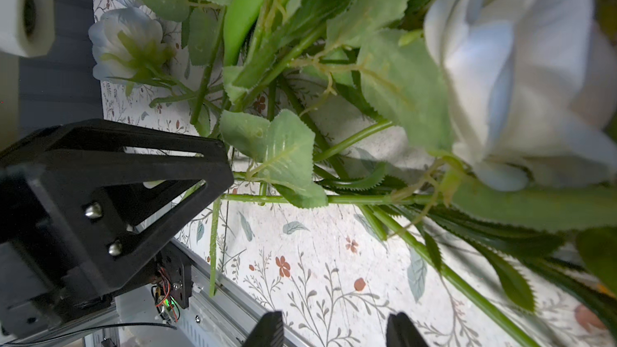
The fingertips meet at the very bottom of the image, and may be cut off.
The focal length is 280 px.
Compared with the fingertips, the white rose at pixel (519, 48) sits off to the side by 4.5 cm right.
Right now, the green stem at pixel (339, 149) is 7.9 cm from the gripper tips.
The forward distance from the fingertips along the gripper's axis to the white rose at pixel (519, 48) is 1.2 cm.
